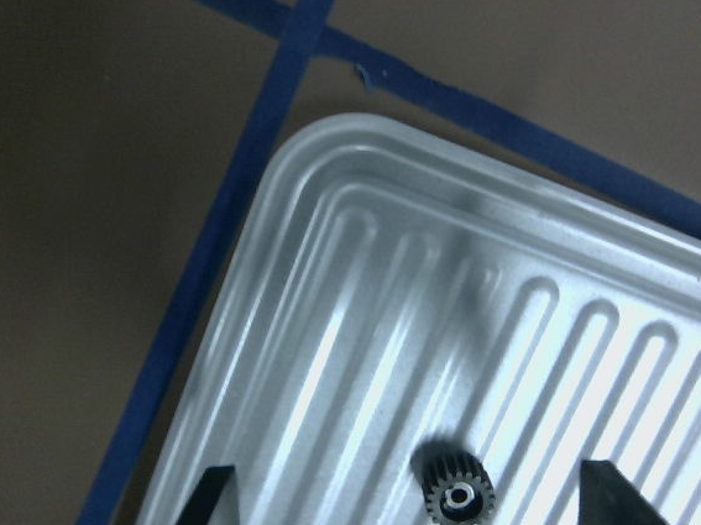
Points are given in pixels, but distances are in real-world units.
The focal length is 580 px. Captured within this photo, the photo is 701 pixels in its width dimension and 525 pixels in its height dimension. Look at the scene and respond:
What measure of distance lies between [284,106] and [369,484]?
0.398ft

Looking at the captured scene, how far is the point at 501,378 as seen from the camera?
17.9cm

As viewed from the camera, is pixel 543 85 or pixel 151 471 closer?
pixel 543 85

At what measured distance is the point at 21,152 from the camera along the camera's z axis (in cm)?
17.4

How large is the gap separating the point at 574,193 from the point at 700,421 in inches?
3.35

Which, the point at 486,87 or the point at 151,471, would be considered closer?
the point at 486,87

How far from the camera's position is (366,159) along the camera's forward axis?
169 millimetres

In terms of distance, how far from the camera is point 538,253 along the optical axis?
0.567 feet

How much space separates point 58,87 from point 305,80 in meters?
0.073

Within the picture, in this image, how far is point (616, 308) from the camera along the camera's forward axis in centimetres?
17.5

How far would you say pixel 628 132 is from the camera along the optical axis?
0.168 metres

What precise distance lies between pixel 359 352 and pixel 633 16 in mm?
127

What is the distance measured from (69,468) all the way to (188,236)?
0.088 metres

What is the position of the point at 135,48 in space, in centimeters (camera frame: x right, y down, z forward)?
(-6.2, -6.2, 16.9)

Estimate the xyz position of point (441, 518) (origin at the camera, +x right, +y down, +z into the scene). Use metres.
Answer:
(0.028, 0.078, 0.174)

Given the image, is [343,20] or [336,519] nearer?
[343,20]

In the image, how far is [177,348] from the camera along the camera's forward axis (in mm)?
182

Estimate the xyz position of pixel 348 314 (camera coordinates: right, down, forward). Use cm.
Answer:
(-0.1, 1.6, 17.7)

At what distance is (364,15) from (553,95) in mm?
60

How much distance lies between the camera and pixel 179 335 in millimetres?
181

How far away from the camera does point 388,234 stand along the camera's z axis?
0.567 ft
